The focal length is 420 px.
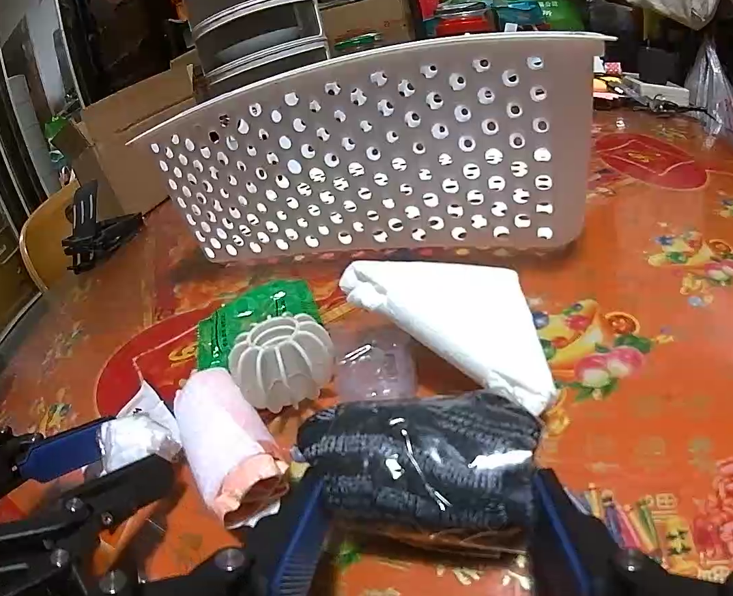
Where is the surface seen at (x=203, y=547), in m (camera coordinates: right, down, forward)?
(-0.068, 0.092, 0.134)

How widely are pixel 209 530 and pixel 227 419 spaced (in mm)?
47

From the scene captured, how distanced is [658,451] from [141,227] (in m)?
0.604

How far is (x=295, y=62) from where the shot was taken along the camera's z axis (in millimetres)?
652

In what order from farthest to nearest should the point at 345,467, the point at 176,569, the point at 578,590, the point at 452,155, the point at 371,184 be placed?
the point at 371,184, the point at 452,155, the point at 176,569, the point at 345,467, the point at 578,590

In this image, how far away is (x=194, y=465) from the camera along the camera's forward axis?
0.451 ft

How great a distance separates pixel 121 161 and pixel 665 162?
2.208 feet

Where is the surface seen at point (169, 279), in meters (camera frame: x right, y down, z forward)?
(-0.173, -0.021, 0.341)

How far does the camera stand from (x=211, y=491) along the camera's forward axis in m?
0.125

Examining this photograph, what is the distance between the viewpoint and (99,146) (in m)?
0.482

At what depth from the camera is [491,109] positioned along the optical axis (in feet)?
0.555

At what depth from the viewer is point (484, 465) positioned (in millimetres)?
95

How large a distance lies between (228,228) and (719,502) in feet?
0.988

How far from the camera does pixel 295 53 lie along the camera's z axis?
0.636 meters

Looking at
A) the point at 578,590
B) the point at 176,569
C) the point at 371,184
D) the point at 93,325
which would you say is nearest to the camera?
the point at 578,590

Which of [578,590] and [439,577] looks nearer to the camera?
[578,590]

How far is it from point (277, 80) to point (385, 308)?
128 mm

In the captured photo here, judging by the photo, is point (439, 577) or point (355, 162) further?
point (355, 162)

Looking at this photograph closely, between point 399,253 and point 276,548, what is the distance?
20.5cm

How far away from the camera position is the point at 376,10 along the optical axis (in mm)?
894

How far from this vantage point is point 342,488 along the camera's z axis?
10.3 cm

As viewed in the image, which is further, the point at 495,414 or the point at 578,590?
the point at 495,414

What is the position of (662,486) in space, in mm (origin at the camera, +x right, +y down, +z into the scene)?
(98, 60, 104)
